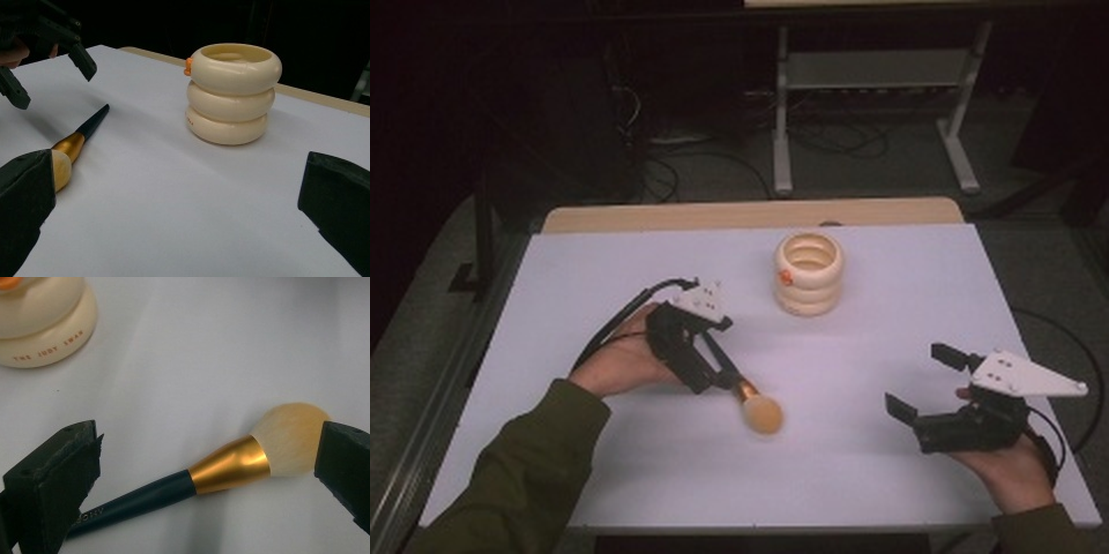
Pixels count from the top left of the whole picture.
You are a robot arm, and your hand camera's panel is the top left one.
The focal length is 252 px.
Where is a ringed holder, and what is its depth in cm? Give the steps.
Location: (229, 96)
Opposite edges: (187, 94), (274, 94)
Apparent span = 274 − 187 = 87 px
Real span ≈ 9.5 cm
Depth = focal length × real span ÷ apparent span = 252 × 9.5 ÷ 87 = 27.5 cm
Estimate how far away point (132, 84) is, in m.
0.465
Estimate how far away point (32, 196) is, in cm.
7.2
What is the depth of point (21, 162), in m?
0.075
